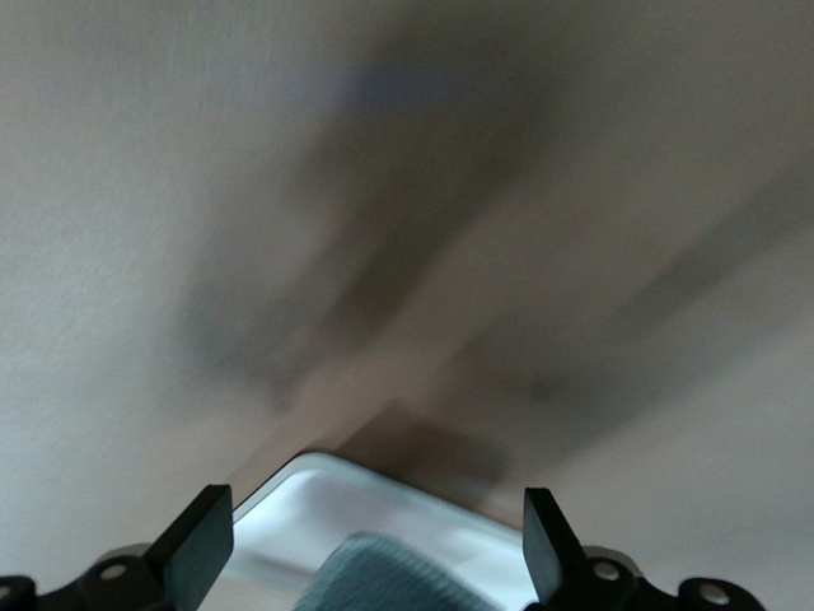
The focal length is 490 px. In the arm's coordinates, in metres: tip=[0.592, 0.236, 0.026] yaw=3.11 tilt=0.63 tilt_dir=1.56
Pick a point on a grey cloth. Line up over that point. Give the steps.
Grey cloth: at (372, 573)
Where the gripper would land: (380, 497)
Error right in the image ~ -0.002 m
Error up in the image ~ 0.000 m
Image right, in the arm's axes = (cos(yaw), sin(yaw)) = (cos(3.11), sin(3.11)) = (-1.000, 0.032)
Image up, in the arm's axes = (-sin(yaw), cos(yaw)) = (-0.032, -1.000)
Move = error right * image right + error up * image up = -0.002 * (-1.000, 0.032) + 0.000 * (-0.032, -1.000) = (0.002, 0.000) m
Target = tip + move = (0.592, 0.236) + (0.002, 0.000) = (0.594, 0.236) m
Length of the move = sqrt(0.002**2 + 0.000**2) = 0.002 m
Lined up before the move (within 0.02 m)? 0.002 < 0.02, so yes
